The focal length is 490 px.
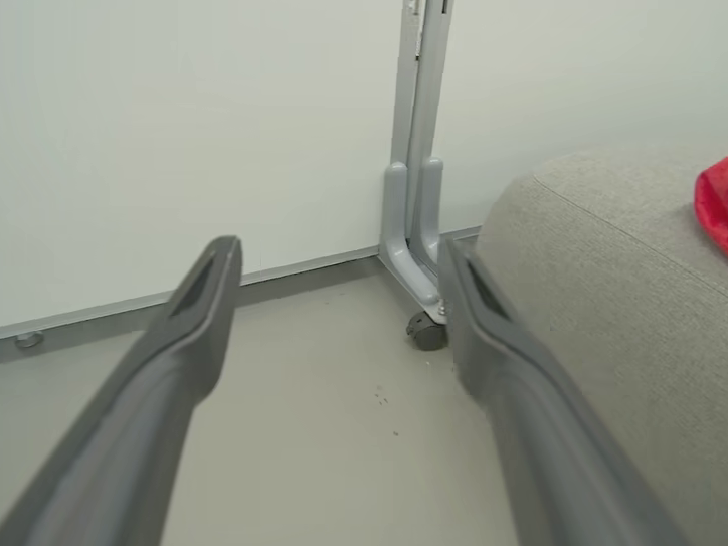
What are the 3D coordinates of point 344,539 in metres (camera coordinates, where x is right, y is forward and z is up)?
(-0.023, 0.578, -0.313)

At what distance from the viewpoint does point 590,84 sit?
94.9cm

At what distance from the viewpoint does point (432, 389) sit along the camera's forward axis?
0.78 m

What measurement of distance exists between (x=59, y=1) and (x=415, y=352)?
0.70 metres

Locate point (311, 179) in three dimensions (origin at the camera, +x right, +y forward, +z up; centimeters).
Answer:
(-8.6, 79.6, 15.3)

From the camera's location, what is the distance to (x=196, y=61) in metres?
0.63

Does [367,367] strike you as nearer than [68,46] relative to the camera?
No

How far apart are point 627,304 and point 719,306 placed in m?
0.07

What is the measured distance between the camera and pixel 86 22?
21.58 inches

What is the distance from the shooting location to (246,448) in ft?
2.18

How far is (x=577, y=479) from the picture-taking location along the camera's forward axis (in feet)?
0.21

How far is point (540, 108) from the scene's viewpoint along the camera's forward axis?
925 millimetres

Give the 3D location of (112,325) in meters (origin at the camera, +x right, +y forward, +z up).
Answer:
(-0.443, 0.836, -0.093)

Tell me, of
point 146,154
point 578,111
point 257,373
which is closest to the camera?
point 146,154

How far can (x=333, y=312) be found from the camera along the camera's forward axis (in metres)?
0.91

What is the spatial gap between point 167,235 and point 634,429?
64.5cm

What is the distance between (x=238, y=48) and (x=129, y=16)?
14.1cm

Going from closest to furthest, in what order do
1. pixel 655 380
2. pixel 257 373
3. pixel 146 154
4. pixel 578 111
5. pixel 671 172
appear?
1. pixel 655 380
2. pixel 671 172
3. pixel 146 154
4. pixel 257 373
5. pixel 578 111

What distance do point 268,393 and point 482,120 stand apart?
594 mm

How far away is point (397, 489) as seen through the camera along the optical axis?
63.5 cm

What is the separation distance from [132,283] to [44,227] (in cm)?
15.2

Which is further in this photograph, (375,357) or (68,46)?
(375,357)

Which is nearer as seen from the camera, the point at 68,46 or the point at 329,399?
the point at 68,46
